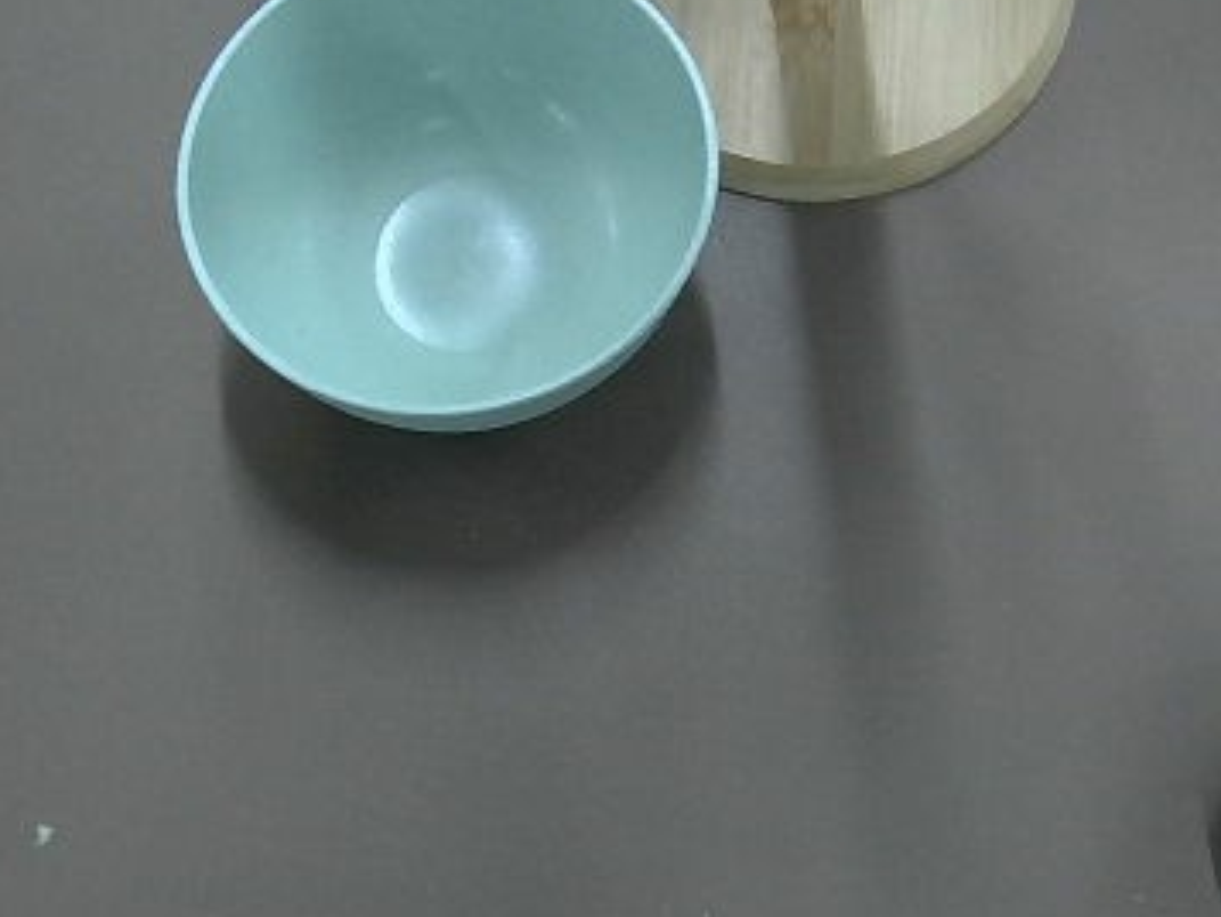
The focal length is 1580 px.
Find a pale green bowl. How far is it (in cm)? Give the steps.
Pixel: (446, 162)
Edge pixels: (237, 35), (658, 316)
Apparent span = sqrt((658 - 237)^2 + (316 - 35)^2) = 506 px
Real span ≈ 12.9 cm
Distance = focal length * real span / apparent span = 1580 * 12.9 / 506 = 40.3 cm
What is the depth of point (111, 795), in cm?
40.8
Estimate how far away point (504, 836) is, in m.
0.399
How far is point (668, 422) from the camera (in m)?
0.426
